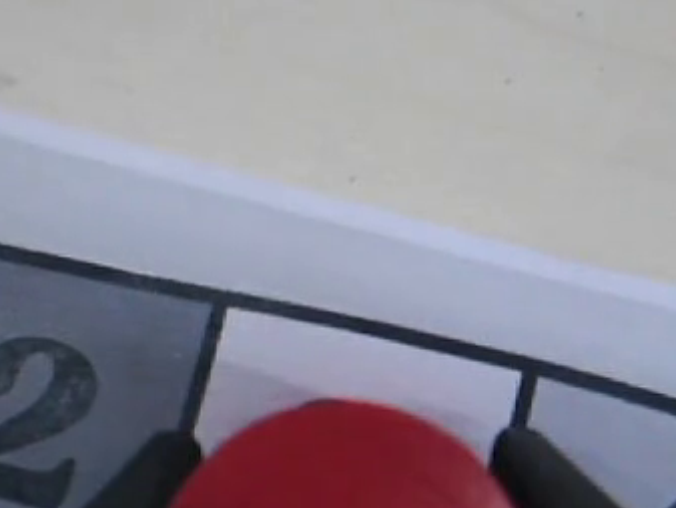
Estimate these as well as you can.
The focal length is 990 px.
> Depth of pixel 253,113 from the viewer, in mm?
I'd estimate 148 millimetres.
> please estimate depth for pixel 243,410
Report lengths in mm.
Close to 140 millimetres.
> Give me the range from the camera to pixel 384,235. Report lengths in mm.
144 millimetres or so.
> Which is the far one, pixel 392,436 or pixel 57,316?
pixel 57,316
> For pixel 560,342 and pixel 305,470, which is farther from the camera?
Farther: pixel 560,342
> How far from pixel 253,113 is pixel 384,235, in mm?
Close to 27 millimetres.
> Estimate how far pixel 392,436 lies from pixel 243,410 in the physical scene. Report lengths in mm.
Somewhere around 47 millimetres.
